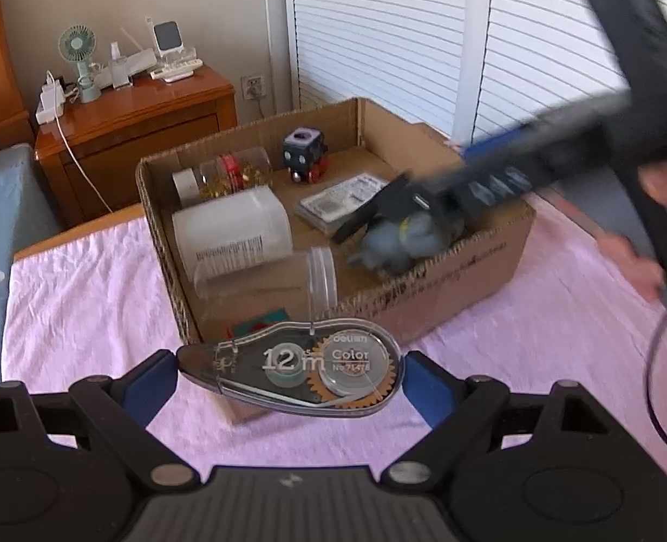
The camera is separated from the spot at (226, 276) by 299 millimeters.
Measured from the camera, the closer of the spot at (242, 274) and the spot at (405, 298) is the spot at (405, 298).
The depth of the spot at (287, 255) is 303 millimeters.
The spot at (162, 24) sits 778 millimeters from the camera.
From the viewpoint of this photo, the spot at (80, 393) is 78 millimeters away.
